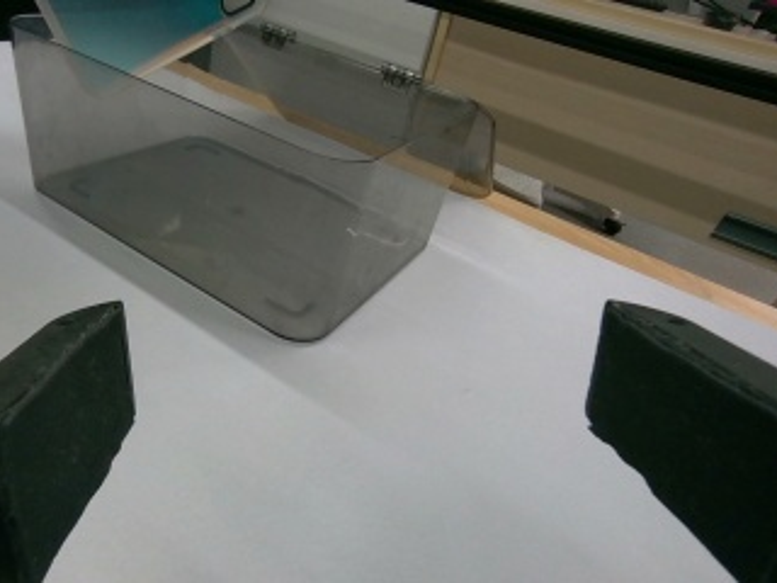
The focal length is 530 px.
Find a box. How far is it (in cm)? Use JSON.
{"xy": [263, 163], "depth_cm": 21.7}
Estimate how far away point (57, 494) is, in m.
0.071
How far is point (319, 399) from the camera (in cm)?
23.4
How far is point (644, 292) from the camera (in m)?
0.369
